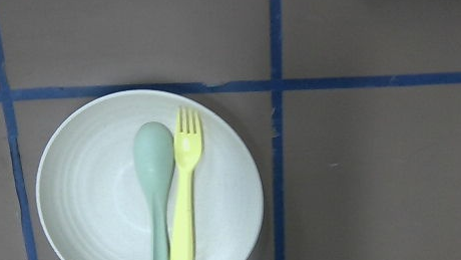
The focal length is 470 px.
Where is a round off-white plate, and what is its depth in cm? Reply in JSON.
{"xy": [90, 201], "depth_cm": 43.8}
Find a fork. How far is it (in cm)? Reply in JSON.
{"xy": [188, 138], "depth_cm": 41.2}
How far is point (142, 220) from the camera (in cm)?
44.5
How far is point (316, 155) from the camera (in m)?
0.424
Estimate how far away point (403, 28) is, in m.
0.392
